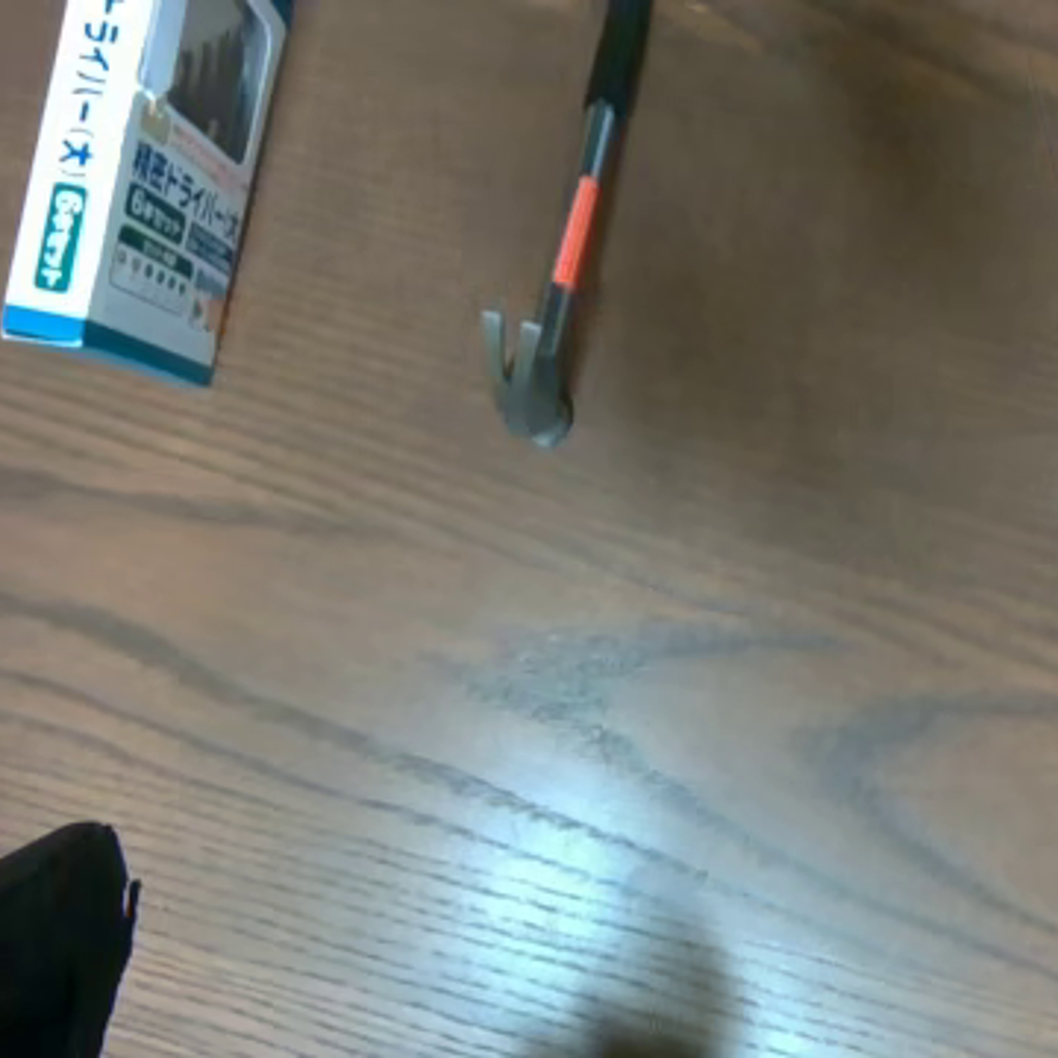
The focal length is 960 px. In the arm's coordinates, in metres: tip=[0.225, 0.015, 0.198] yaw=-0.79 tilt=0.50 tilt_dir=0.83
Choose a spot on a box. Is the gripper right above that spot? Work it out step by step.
Box: pixel (124, 265)
Spot straight below the gripper: (670, 665)
Offset right in the picture: about -0.144 m
Offset up in the picture: about 0.109 m
Picture right, in the arm's axes = (cos(yaw), sin(yaw)) = (cos(-0.79), sin(-0.79)) = (0.704, -0.710)
Picture up, in the arm's axes = (-sin(yaw), cos(yaw)) = (0.710, 0.704)
Move = offset right * picture right + offset up * picture up = -0.144 * (0.704, -0.710) + 0.109 * (0.710, 0.704) = (-0.024, 0.179) m
Goal = tip + move = (0.225, 0.015) + (-0.024, 0.179) = (0.201, 0.194) m
Length of the move = sqrt((-0.024)^2 + 0.179^2) = 0.181 m
Lined up (within 0.02 m)? 0.181 >= 0.02, so no
